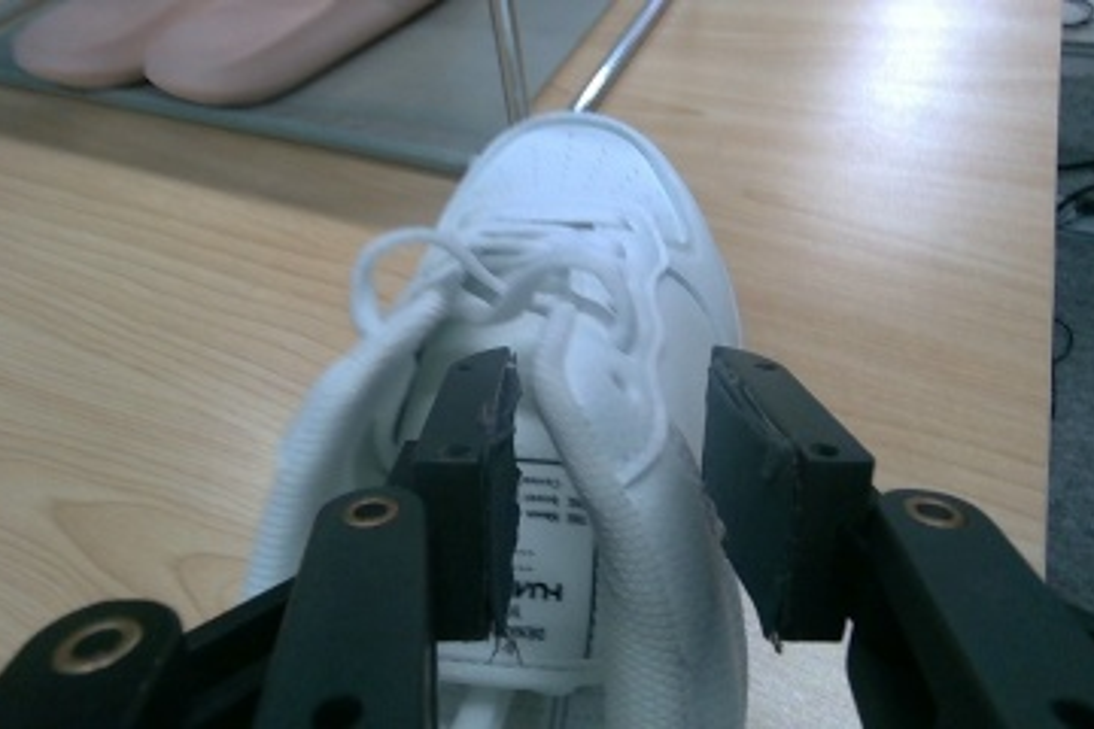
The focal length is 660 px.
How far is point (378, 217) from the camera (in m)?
0.302
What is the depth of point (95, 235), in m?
0.317
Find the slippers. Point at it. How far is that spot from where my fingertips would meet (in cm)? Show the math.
Where the fingertips would meet: at (606, 401), depth: about 11.2 cm
Slippers: at (199, 37), depth: about 36.1 cm
Forward = object depth - fingertip depth = 36.1 - 11.2 = 24.9 cm
Right of the fingertips: about -20.5 cm
Down from the fingertips: about -18.6 cm
Distance = sqrt(forward^2 + right^2 + down^2) = sqrt(24.9^2 + (-20.5)^2 + (-18.6)^2) = 37.2 cm
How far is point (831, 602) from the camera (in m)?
0.076
